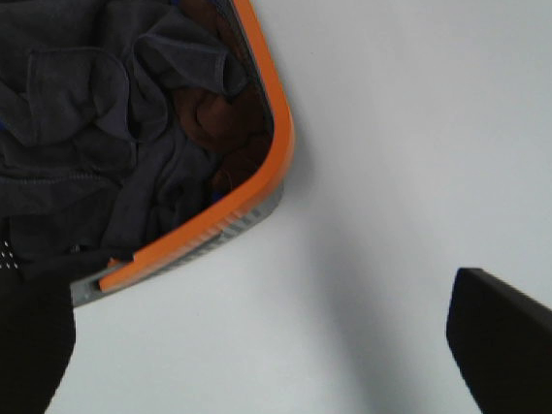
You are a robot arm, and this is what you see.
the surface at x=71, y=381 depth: 17.7 inches.
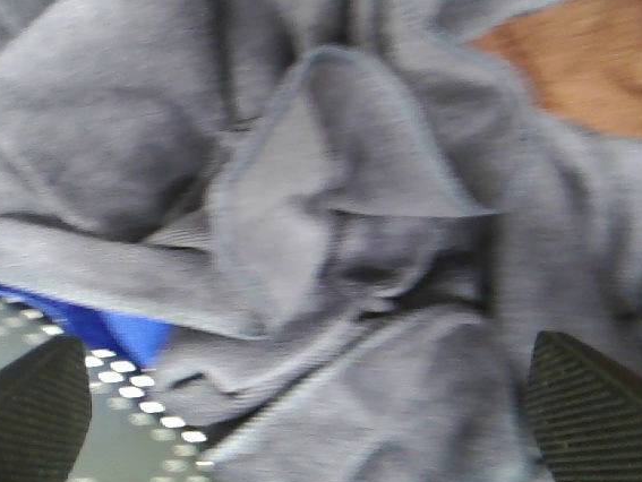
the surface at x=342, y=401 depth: 8.2 inches.
